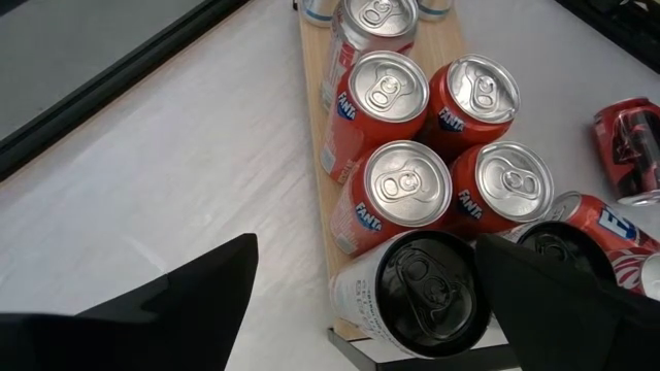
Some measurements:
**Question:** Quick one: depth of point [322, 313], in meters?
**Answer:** 0.322 m.

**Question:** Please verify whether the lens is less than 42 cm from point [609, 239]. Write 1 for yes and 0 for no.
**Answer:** 1

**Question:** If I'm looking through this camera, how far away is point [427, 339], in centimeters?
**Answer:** 14.2 cm.

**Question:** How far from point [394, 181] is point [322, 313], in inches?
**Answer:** 7.2 in.

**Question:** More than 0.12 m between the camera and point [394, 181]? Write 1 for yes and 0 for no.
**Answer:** 1

